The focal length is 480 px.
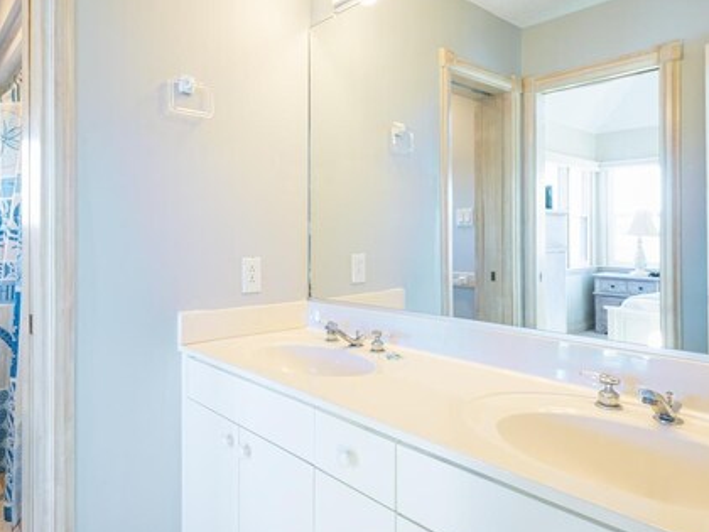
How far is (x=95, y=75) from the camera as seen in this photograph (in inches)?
50.8

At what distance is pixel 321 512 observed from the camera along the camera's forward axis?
109cm

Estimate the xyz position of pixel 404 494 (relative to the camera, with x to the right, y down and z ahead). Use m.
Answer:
(0.08, 0.41, 0.92)

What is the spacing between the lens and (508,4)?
1380 millimetres

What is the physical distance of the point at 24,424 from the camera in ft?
4.40

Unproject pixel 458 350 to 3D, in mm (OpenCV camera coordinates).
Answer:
(290, 241, 1467)

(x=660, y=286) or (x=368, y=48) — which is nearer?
(x=660, y=286)

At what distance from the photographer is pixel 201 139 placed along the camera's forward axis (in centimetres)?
154

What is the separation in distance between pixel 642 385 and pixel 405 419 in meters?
0.54

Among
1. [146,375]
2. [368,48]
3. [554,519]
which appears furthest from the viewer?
[368,48]

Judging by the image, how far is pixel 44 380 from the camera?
1.26m

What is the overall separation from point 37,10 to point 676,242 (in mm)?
1711

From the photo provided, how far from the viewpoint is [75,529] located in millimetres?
1311

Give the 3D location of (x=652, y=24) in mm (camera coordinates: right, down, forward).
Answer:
(660, -547, 1146)

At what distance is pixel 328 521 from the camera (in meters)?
1.07

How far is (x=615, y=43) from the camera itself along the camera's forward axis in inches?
47.2

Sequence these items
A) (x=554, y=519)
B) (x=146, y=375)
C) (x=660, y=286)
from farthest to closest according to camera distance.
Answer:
(x=146, y=375) > (x=660, y=286) > (x=554, y=519)

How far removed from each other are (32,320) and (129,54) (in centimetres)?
83

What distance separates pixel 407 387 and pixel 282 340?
2.00ft

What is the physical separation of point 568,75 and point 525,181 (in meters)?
0.28

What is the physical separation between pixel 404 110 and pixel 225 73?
2.11 ft

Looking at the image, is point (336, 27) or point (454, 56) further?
point (336, 27)

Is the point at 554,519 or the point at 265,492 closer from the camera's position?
the point at 554,519
